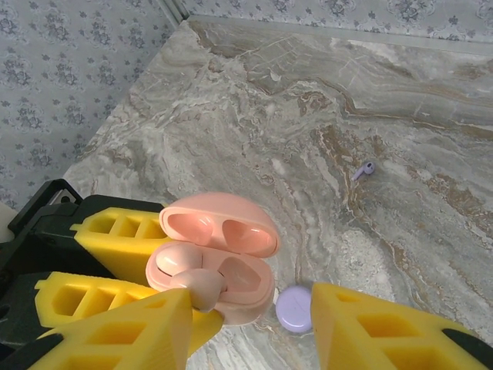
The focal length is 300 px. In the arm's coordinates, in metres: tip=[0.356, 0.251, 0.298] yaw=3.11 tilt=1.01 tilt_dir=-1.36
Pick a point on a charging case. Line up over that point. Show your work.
Charging case: at (231, 282)
Where the gripper would land: (267, 306)
Offset right in the image ≈ -0.011 m
Offset up in the image ≈ 0.009 m
Image right, in the arm's axes = (cos(yaw), sin(yaw)) = (cos(3.11), sin(3.11)) = (-1.000, 0.032)
Image up, in the arm's axes = (-sin(yaw), cos(yaw)) = (-0.032, -1.000)
Move = offset right × image right + offset up × image up = -0.011 × (-1.000, 0.032) + 0.009 × (-0.032, -1.000) = (0.011, -0.009) m
Goal = tip + move = (0.356, 0.251) + (0.011, -0.009) = (0.367, 0.242) m
Length of the move = √(0.011² + (-0.009)²) = 0.014 m
Already lined up (within 0.02 m)? 0.014 < 0.02, so yes
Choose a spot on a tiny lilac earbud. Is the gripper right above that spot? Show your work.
Tiny lilac earbud: at (363, 169)
Where the gripper would land: (267, 306)
Offset right in the image ≈ 0.057 m
Offset up in the image ≈ 0.192 m
Image right, in the arm's axes = (cos(yaw), sin(yaw)) = (cos(3.11), sin(3.11)) = (-1.000, 0.032)
Image up, in the arm's axes = (-sin(yaw), cos(yaw)) = (-0.032, -1.000)
Move = offset right × image right + offset up × image up = 0.057 × (-1.000, 0.032) + 0.192 × (-0.032, -1.000) = (-0.063, -0.190) m
Goal = tip + move = (0.356, 0.251) + (-0.063, -0.190) = (0.293, 0.061) m
Length of the move = √((-0.063)² + (-0.190)²) = 0.200 m
Lined up (within 0.02 m)? 0.200 ≥ 0.02, so no
